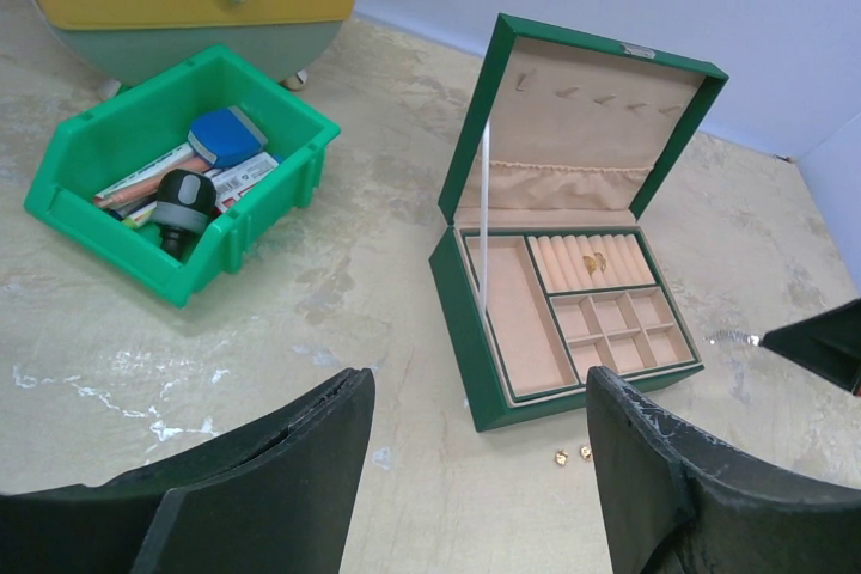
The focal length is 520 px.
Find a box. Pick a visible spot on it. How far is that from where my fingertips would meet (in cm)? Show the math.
Where the fingertips would meet: pixel (478, 379), depth ≈ 14.8 cm
Box: pixel (108, 140), depth ≈ 35.8 cm
Forward = object depth - fingertip depth = 35.8 - 14.8 = 21.0 cm
Right of the fingertips ≈ -27.2 cm
Down from the fingertips ≈ -13.2 cm
Straight-line distance = sqrt(forward^2 + right^2 + down^2) = sqrt(21.0^2 + (-27.2)^2 + (-13.2)^2) = 36.8 cm
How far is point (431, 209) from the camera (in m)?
0.53
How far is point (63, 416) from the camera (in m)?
0.32
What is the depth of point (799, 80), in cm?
82.1
